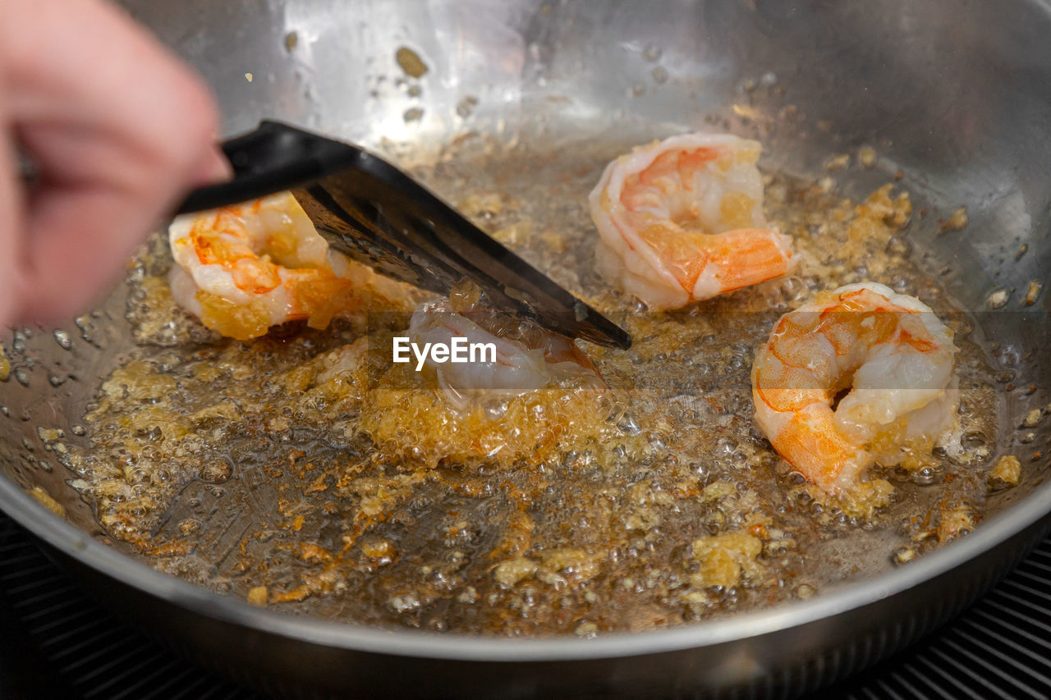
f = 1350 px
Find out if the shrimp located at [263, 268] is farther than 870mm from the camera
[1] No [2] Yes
[1] No
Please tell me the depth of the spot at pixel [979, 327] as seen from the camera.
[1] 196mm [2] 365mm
[2] 365mm
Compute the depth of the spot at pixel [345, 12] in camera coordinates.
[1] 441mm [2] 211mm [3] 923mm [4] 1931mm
[1] 441mm
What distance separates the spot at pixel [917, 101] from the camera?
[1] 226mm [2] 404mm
[2] 404mm
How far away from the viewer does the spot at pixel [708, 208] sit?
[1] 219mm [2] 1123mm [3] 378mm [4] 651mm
[3] 378mm
